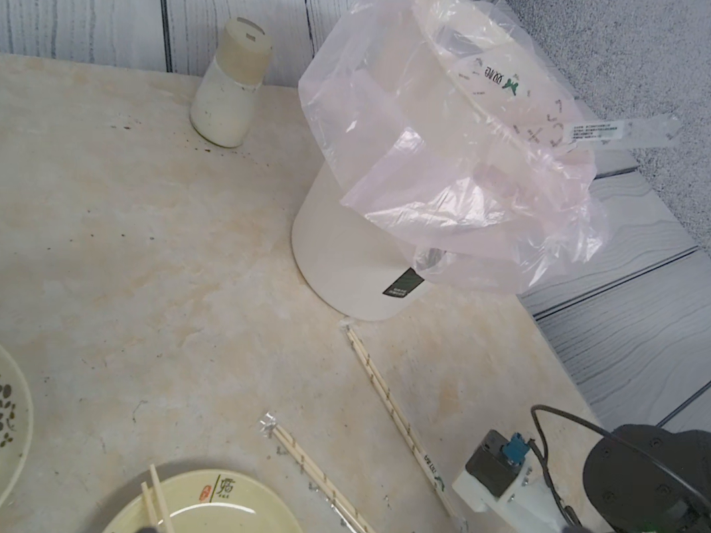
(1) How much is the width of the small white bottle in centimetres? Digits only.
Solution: 5.2
